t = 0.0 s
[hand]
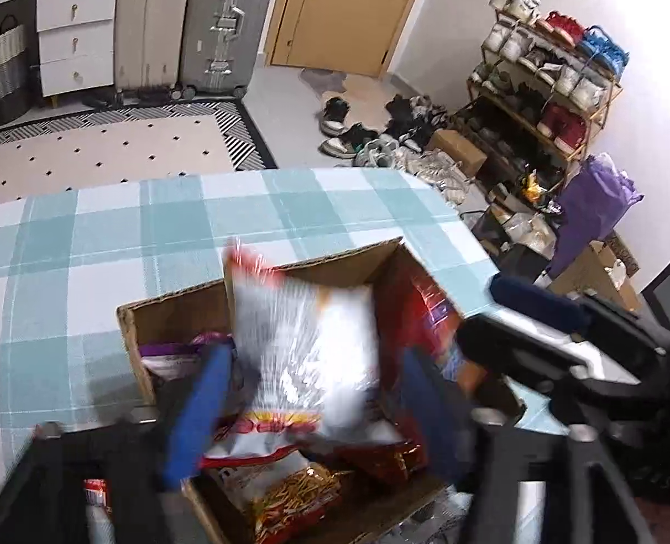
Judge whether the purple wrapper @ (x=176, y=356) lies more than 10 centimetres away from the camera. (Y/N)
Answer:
Y.
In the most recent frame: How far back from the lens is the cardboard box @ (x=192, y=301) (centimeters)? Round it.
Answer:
Roughly 19 centimetres.
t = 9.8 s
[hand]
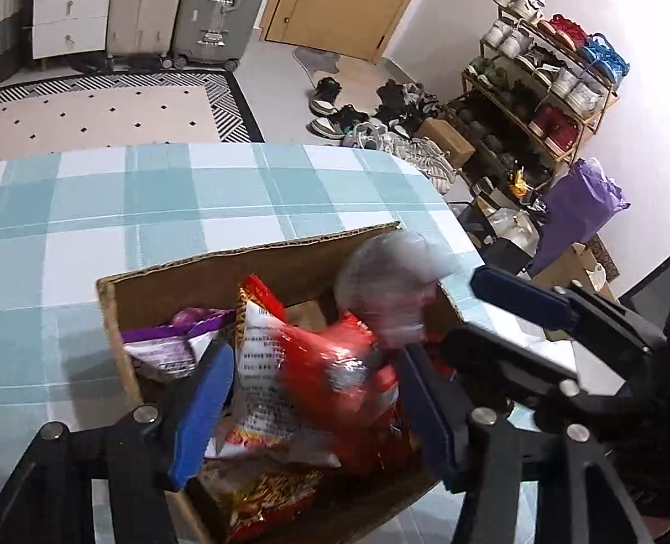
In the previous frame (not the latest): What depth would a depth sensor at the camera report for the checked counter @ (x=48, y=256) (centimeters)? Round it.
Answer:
Roughly 27 centimetres.
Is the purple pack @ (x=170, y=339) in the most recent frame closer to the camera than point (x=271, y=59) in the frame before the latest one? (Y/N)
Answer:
Y.
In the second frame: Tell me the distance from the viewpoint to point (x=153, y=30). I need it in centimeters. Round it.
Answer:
Roughly 112 centimetres.
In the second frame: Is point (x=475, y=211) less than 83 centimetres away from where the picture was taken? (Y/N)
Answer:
N.
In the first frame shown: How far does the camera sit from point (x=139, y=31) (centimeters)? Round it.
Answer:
Roughly 106 centimetres.
